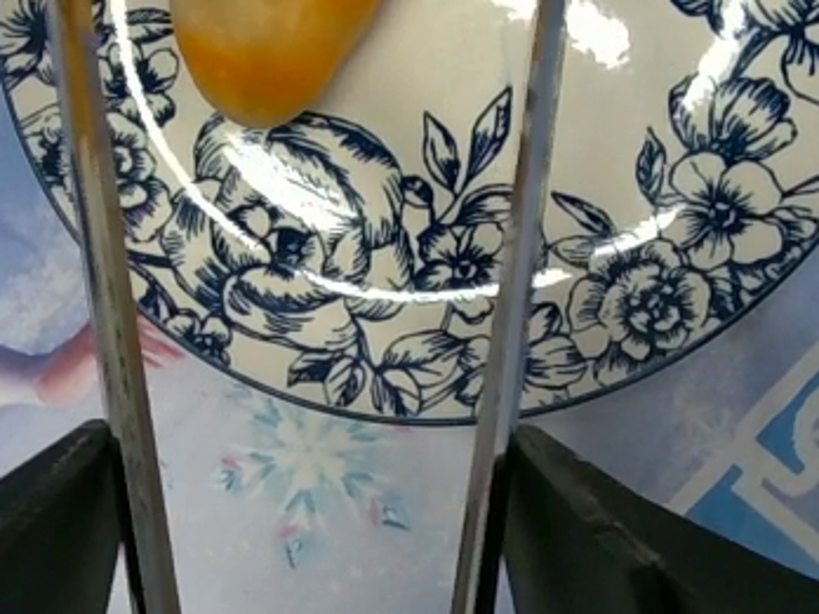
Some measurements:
If a hook dragged the blue-flowered plate seen at (740, 198) horizontally until it reached the nearer side edge of the picture, would it move left or right? Answer: right
Which side edge of the image is the blue-flowered plate seen at (740, 198) not close to, right or left? Answer: left
